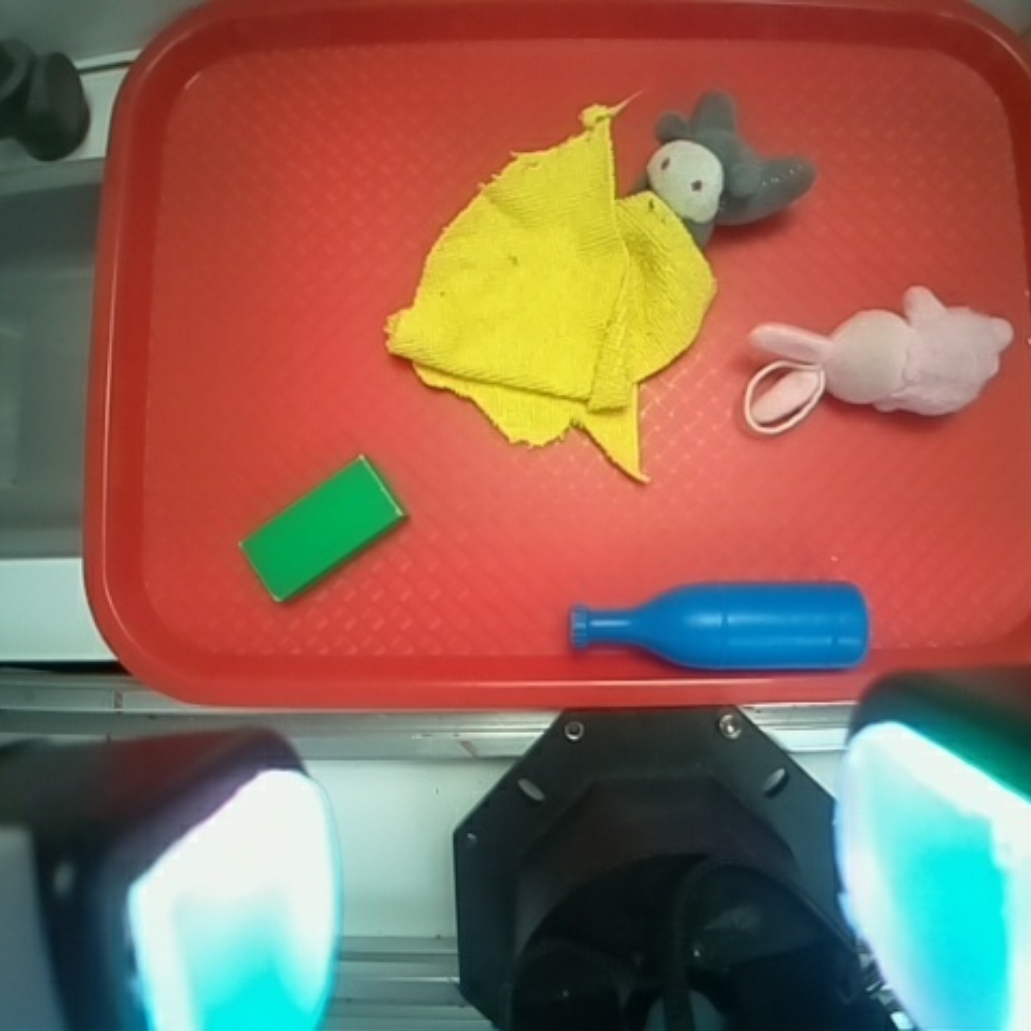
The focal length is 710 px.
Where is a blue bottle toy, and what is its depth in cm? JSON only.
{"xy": [724, 623], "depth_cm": 26.6}
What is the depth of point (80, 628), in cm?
29.2
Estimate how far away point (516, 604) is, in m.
0.293
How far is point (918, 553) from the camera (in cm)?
29.7
